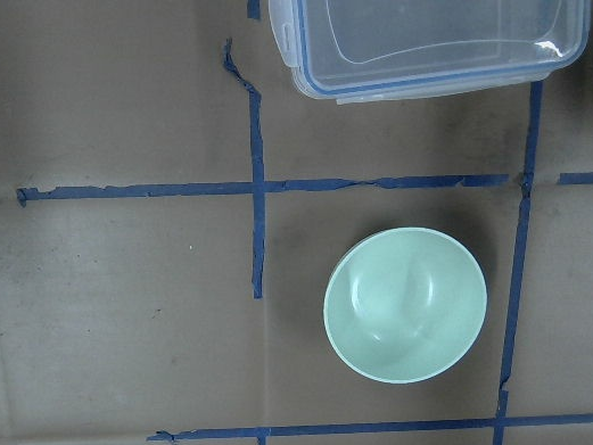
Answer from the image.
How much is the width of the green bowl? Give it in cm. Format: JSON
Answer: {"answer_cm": 13.4}
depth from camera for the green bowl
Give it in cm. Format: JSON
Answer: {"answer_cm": 48.6}
